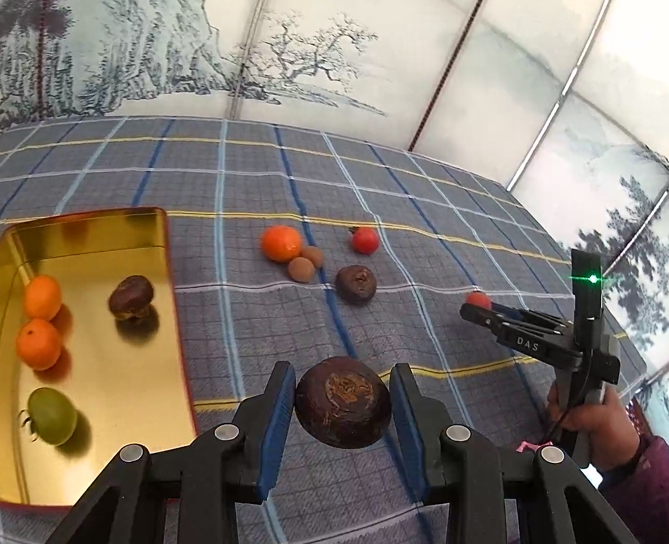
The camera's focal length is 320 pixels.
1. does pixel x=236, y=161 sit closer to the lens than pixel x=82, y=387 does
no
2. How far away from the viewer does pixel x=416, y=128 sit?
Pixel x=416, y=128 lies at roughly 32.5 inches from the camera.
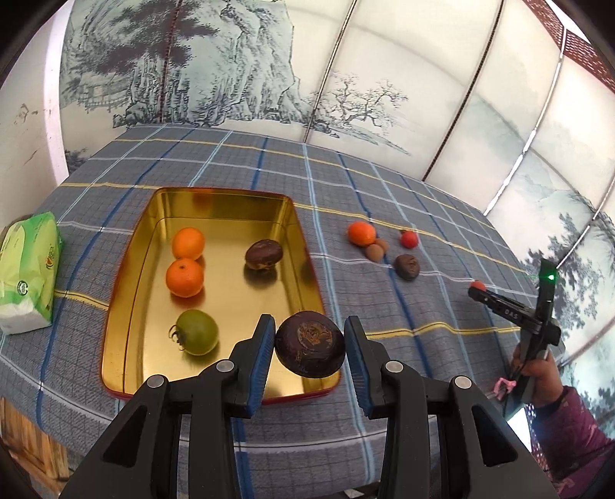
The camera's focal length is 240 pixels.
3. does pixel x=289, y=326 sit closer to the lens than pixel x=130, y=377 does
yes
4. How far away from the viewer does pixel x=225, y=207 sit?
Pixel x=225, y=207 lies at roughly 11.3 inches from the camera.
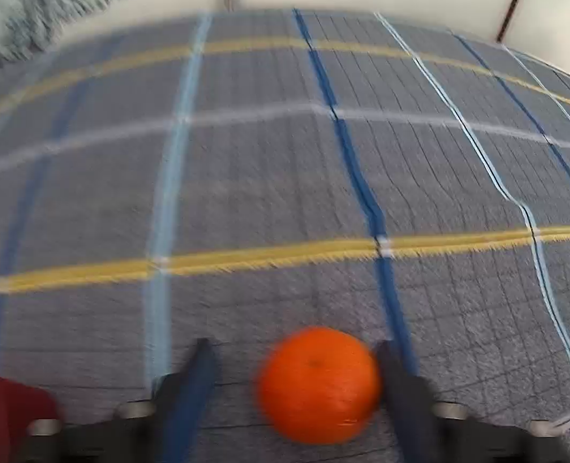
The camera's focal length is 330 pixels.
5. does pixel x=406, y=115 sit closer to the lens than pixel x=89, y=406 does
no
6. How far away from the viewer does pixel x=451, y=13 sit?
Pixel x=451, y=13 lies at roughly 16.8 inches from the camera.
